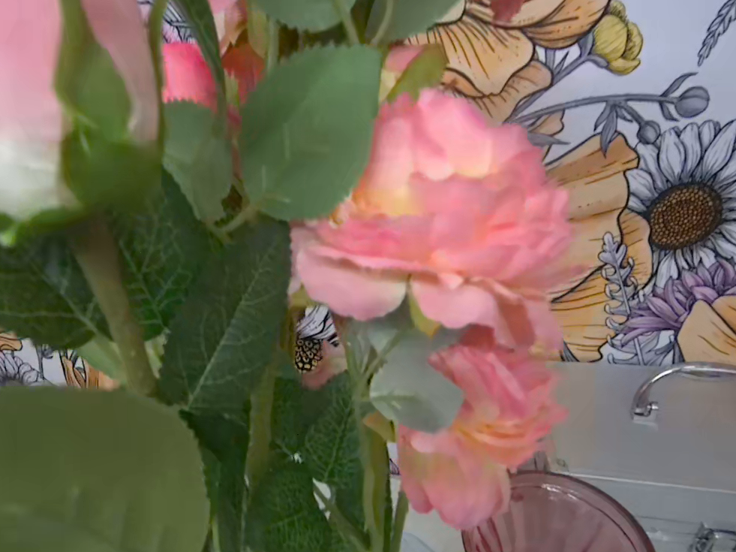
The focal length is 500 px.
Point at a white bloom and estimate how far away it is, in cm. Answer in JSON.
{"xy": [707, 186], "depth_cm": 41.1}
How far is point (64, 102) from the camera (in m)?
0.066
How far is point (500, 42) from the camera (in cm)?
39.8
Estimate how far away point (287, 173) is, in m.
0.111
